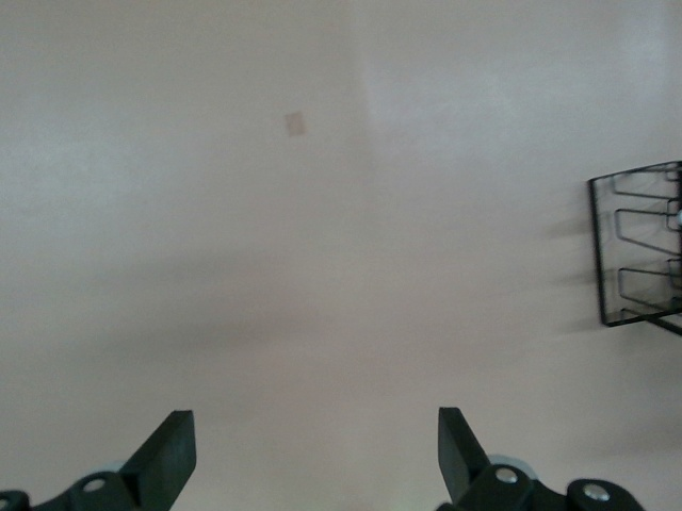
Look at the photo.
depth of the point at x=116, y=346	61.4cm
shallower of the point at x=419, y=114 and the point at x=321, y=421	The point at x=419, y=114
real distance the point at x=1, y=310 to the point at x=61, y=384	13.8cm
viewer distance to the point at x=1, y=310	59.8cm
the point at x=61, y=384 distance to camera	62.4cm
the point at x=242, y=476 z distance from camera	66.3cm
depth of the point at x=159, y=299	60.2cm
